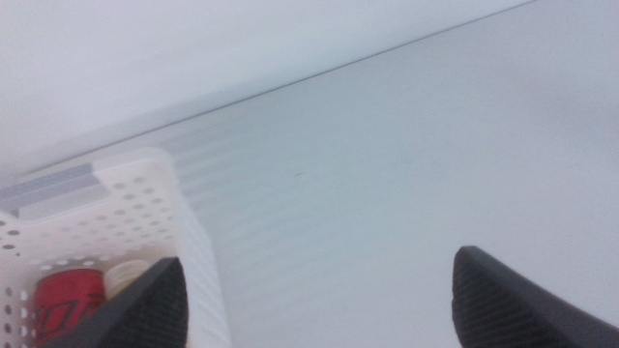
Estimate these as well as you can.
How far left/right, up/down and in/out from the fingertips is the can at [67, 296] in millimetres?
Should be 206 millimeters to the left, 156 millimeters down and 209 millimeters forward.
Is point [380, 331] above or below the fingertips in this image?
Point [380, 331] appears below the fingertips in the image.
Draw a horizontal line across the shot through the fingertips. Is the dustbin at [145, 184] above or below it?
In the shot, the dustbin at [145, 184] is above the fingertips.
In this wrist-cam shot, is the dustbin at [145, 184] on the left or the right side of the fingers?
Should be left.
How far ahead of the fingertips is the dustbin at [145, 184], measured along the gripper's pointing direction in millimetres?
Something like 194 millimeters.
